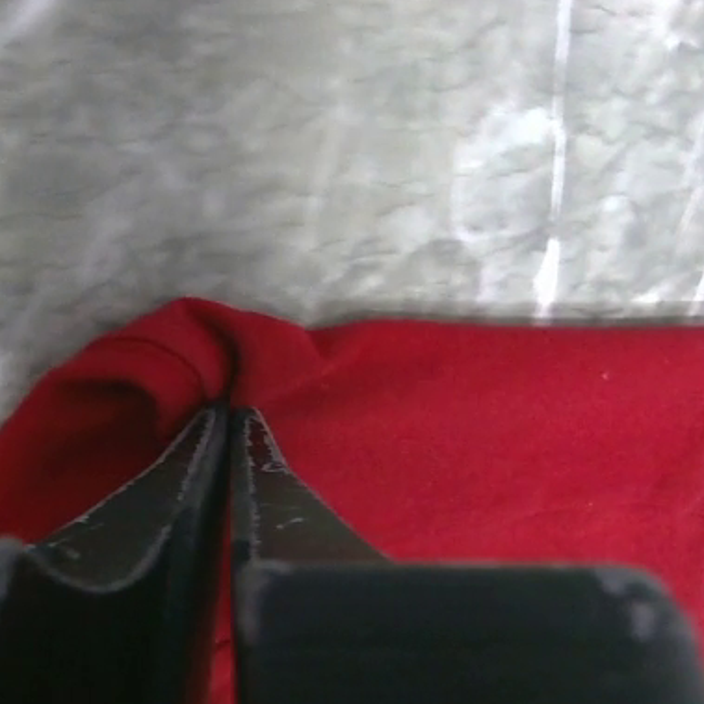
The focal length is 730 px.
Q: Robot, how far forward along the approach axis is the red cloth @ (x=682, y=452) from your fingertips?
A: 3.5 centimeters along the approach axis.
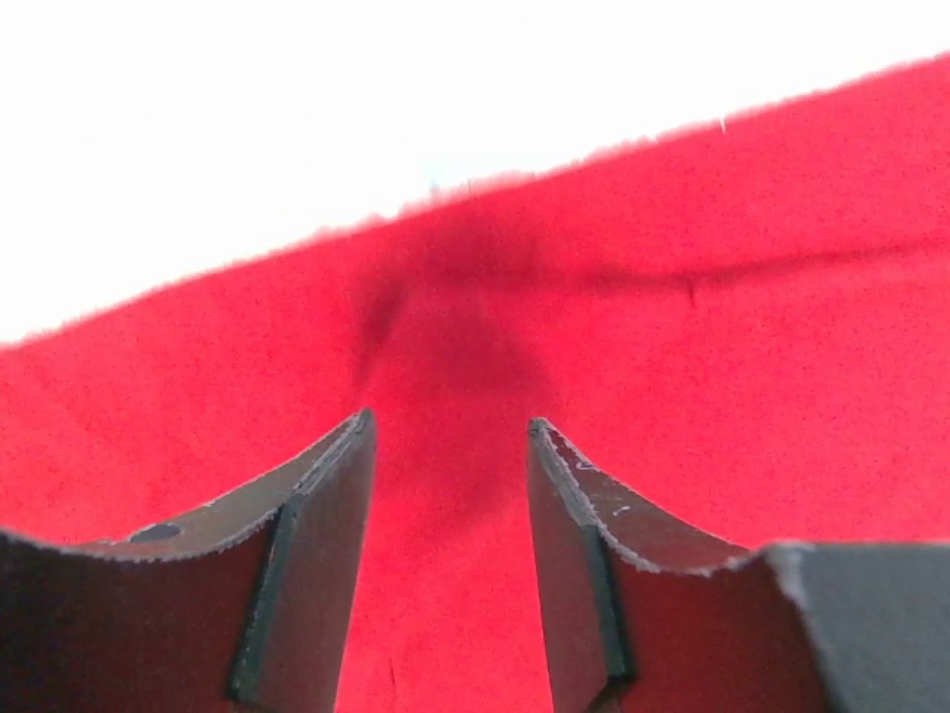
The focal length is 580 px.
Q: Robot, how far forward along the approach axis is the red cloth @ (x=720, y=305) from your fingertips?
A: 9.4 centimeters along the approach axis.
